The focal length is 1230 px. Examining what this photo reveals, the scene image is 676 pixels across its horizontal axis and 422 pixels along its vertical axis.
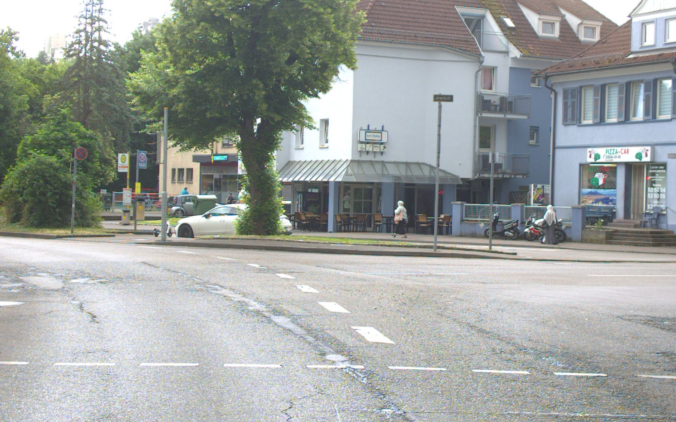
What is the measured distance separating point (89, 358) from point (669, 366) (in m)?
5.37

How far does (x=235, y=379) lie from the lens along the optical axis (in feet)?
32.1

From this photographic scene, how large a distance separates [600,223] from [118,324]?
4052 centimetres

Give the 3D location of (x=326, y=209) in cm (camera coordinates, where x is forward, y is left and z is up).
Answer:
(6339, 57, 6)

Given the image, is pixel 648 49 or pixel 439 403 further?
pixel 648 49

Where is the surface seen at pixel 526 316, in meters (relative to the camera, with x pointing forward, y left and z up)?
(15.98, -2.45, -1.36)

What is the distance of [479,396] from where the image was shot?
30.5ft

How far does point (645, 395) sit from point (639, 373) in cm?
133

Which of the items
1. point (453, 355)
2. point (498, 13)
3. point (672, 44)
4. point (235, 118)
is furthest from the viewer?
point (498, 13)

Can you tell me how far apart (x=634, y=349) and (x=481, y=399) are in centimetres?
413

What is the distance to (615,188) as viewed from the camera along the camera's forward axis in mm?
52174

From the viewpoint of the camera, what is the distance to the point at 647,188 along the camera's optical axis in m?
50.4

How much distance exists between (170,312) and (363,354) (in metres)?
4.35

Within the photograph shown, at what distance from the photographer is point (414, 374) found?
10.2 meters

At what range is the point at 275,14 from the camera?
3636 centimetres

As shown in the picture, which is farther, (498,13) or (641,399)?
(498,13)

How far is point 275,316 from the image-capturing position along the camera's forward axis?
14.9 meters

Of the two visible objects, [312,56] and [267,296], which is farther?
[312,56]

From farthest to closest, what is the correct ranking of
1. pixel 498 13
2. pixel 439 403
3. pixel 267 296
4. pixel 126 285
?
pixel 498 13, pixel 126 285, pixel 267 296, pixel 439 403

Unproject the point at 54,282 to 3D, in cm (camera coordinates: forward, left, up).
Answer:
(1934, 446, -112)

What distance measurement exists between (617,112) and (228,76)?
2097cm

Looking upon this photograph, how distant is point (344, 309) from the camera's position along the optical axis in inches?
626

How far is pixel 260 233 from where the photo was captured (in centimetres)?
3870
